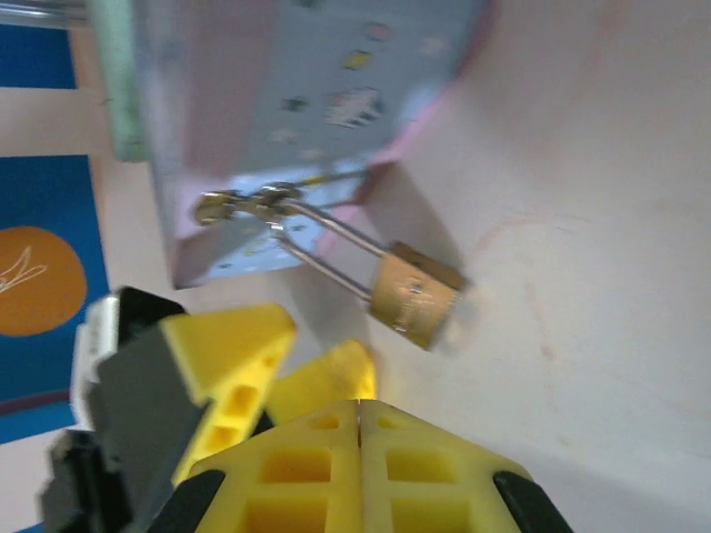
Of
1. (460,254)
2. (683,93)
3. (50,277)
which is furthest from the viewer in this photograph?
(50,277)

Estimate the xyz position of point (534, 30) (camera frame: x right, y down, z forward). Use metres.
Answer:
(0.043, -0.055, 0.101)

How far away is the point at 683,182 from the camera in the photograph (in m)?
0.078

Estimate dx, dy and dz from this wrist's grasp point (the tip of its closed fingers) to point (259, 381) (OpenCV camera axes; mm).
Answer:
(-31, 3, 44)

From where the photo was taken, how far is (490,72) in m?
0.114

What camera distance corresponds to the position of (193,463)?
12.2 centimetres

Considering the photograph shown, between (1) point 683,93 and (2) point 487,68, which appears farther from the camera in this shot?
(2) point 487,68

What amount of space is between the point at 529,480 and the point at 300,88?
0.096m

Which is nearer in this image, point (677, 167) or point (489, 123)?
point (677, 167)

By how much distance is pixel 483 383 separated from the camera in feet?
0.439

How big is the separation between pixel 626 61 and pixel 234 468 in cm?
10.1

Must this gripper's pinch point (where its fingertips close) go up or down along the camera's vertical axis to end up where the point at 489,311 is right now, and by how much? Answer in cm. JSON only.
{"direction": "up", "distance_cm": 2.0}

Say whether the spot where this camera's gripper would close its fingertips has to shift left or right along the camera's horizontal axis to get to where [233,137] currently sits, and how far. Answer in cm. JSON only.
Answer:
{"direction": "left", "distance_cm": 3.4}

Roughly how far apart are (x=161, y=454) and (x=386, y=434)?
78 millimetres

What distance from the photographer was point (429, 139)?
140 mm

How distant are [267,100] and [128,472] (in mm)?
111

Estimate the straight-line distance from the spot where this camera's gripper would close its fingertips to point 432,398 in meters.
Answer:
0.073

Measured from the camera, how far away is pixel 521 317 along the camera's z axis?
0.117 metres

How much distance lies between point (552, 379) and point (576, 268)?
0.030 meters

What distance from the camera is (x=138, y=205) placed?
72.9cm

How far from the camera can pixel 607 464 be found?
0.328 feet

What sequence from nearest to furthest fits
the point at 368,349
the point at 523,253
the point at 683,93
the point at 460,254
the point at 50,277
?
the point at 683,93, the point at 523,253, the point at 460,254, the point at 368,349, the point at 50,277

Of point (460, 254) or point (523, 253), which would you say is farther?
point (460, 254)

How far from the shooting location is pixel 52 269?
2.175ft

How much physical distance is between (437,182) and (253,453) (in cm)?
10.0

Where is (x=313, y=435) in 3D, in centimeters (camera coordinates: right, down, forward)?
(-0.7, 2.9, 7.5)

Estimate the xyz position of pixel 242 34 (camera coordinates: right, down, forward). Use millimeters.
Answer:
(-22, -47, 88)
